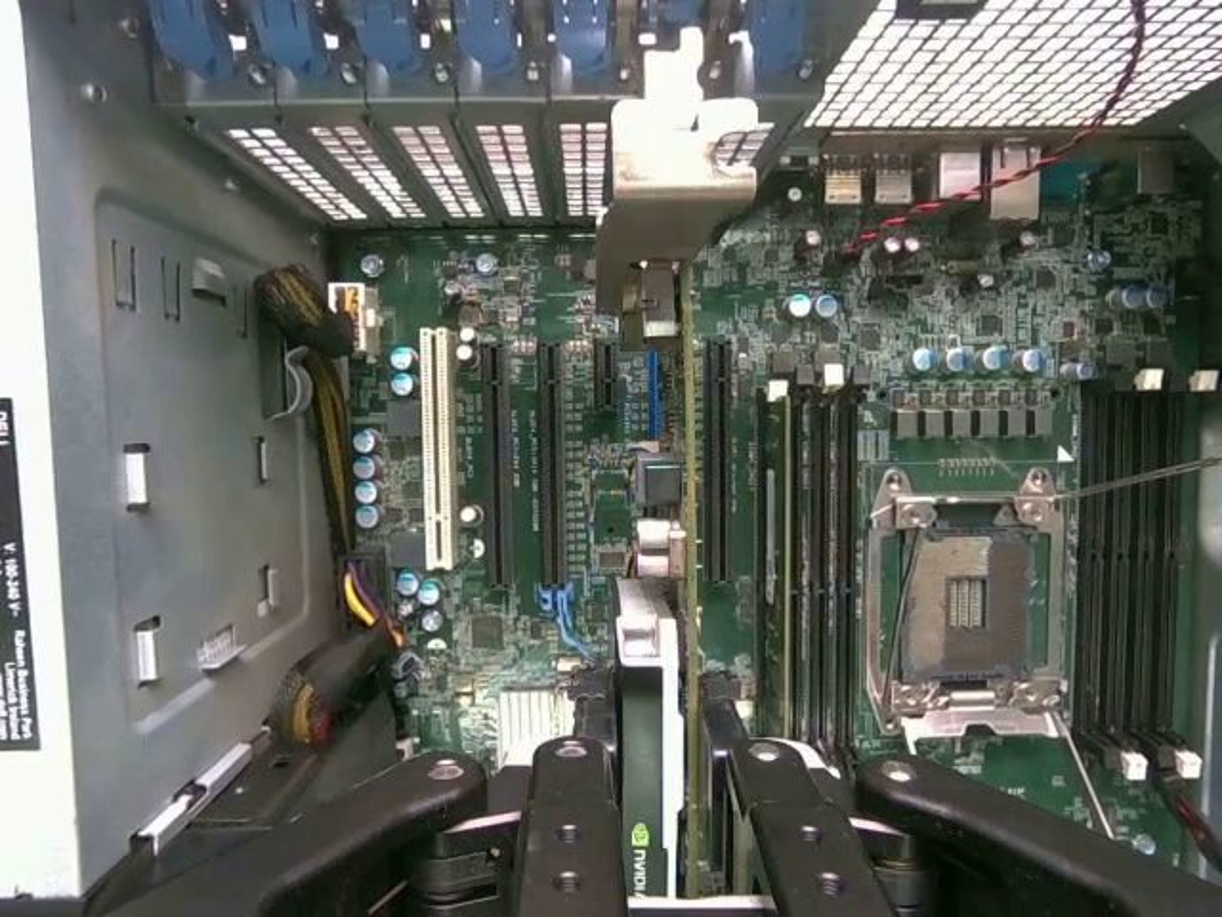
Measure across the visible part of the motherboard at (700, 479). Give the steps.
Actual size ≈ 32.1 cm
Edges: (353, 454), (1191, 516)
Apparent size = √((1191 - 353)² + (516 - 454)²) = 840 px
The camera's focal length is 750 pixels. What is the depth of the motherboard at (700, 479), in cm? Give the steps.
Distance from the camera = focal length · actual size / apparent size = 750 · 32.1 / 840 = 28.7 cm
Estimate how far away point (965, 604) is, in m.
0.286
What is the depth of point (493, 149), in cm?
19.8
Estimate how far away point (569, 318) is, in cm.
27.8
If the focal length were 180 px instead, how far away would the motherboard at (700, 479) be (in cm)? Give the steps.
Distance from the camera = focal length · actual size / apparent size = 180 · 32.1 / 840 = 6.9 cm
